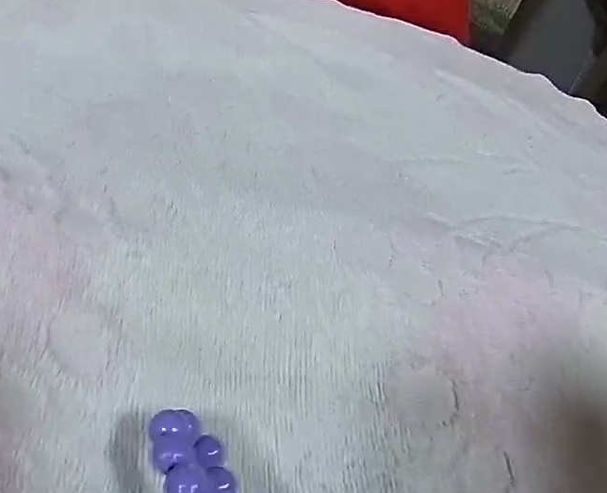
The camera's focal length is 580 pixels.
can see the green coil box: No.
larger camera distance the white towel at pixel (209, 197) or the spot at pixel (472, 128): The spot at pixel (472, 128).
